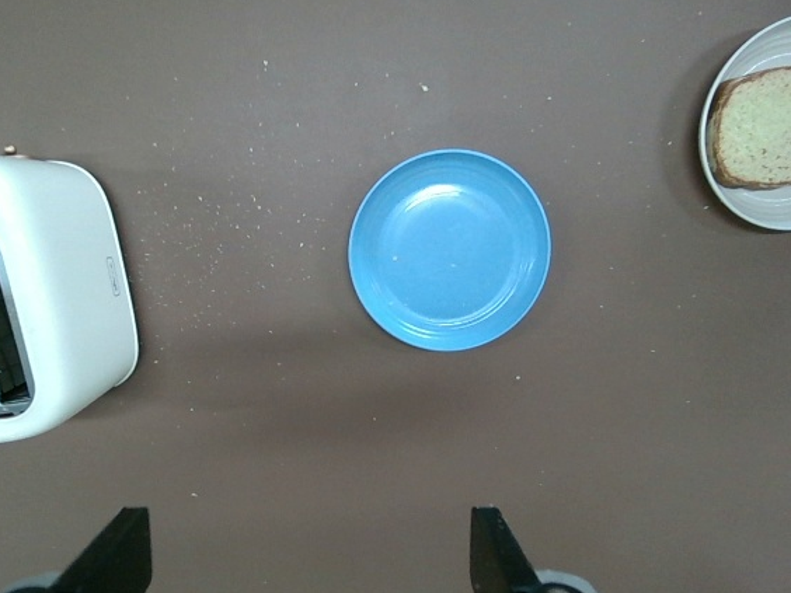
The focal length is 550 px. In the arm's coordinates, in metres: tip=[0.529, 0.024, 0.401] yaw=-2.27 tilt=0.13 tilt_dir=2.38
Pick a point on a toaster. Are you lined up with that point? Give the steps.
Toaster: pixel (28, 314)
Going straight down, the gripper lands at: (339, 287)
Error right in the picture ≈ -0.227 m
Error up in the picture ≈ 0.012 m (as if seen from straight overhead; perspective puts the point's pixel below the landing spot)
Picture right, in the arm's axes = (cos(yaw), sin(yaw)) = (cos(-2.27), sin(-2.27)) = (-0.644, -0.765)
Picture up, in the arm's axes = (-sin(yaw), cos(yaw)) = (0.765, -0.644)
Move = error right * picture right + error up * picture up = -0.227 * (-0.644, -0.765) + 0.012 * (0.765, -0.644) = (0.155, 0.166) m
Goal = tip + move = (0.529, 0.024) + (0.155, 0.166) = (0.684, 0.190) m
Length of the move = sqrt(0.155^2 + 0.166^2) = 0.227 m
Lined up (within 0.02 m)? 0.227 >= 0.02, so no
